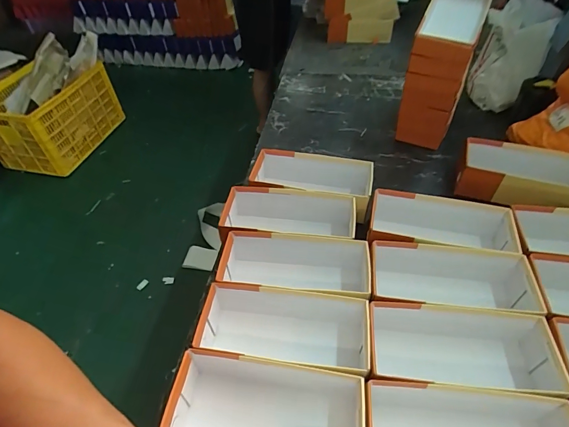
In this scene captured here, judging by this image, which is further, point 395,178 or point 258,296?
point 395,178

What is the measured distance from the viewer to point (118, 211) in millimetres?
2060

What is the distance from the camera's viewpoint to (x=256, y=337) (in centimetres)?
67.7

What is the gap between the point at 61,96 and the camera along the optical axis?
7.409 ft

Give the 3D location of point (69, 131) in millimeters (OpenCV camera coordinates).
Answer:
(-1413, -539, 2363)

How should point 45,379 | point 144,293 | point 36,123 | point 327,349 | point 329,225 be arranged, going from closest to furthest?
1. point 45,379
2. point 327,349
3. point 329,225
4. point 144,293
5. point 36,123

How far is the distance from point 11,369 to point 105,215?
75.07 inches

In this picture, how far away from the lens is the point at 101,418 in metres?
0.33

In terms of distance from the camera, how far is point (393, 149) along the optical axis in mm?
1075

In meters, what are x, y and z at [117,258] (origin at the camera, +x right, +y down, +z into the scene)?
(-0.862, 0.230, 1.856)

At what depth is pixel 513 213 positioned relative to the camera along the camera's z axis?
0.75m

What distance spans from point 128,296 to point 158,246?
319 mm

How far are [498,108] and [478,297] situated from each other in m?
0.76

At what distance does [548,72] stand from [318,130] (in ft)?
2.28

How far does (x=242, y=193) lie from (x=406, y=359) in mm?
481

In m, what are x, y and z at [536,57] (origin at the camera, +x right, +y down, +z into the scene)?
(0.751, -0.464, 1.072)

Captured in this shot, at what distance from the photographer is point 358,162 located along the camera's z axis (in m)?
0.87

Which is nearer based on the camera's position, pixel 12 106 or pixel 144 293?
pixel 144 293

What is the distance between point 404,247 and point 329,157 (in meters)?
0.31

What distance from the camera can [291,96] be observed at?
4.426 feet

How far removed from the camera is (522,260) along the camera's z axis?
2.216 feet

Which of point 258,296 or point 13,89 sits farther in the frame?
point 13,89

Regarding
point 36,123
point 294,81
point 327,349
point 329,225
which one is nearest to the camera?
point 327,349
